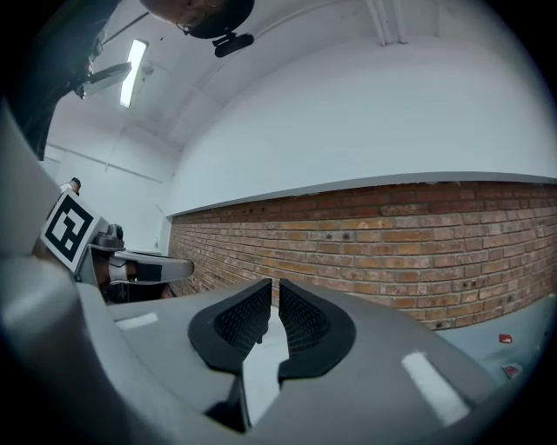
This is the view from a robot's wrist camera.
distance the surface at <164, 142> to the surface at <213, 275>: 322.6 cm
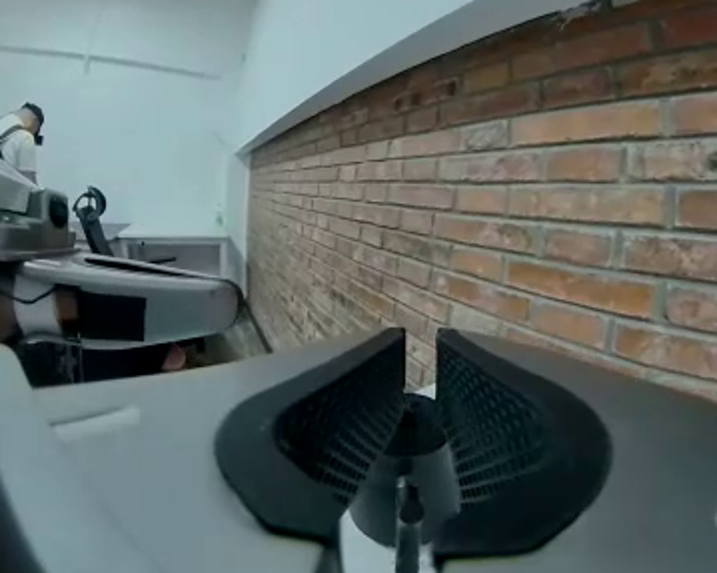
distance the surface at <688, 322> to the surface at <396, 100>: 72.8 cm
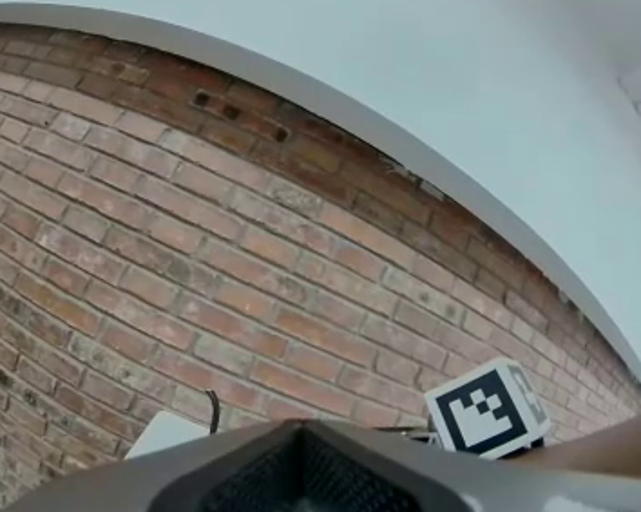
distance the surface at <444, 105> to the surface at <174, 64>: 59.4 cm
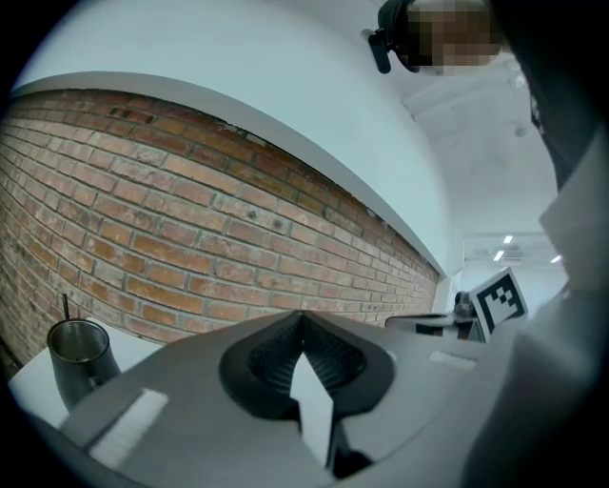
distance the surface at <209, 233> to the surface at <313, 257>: 34.1 cm
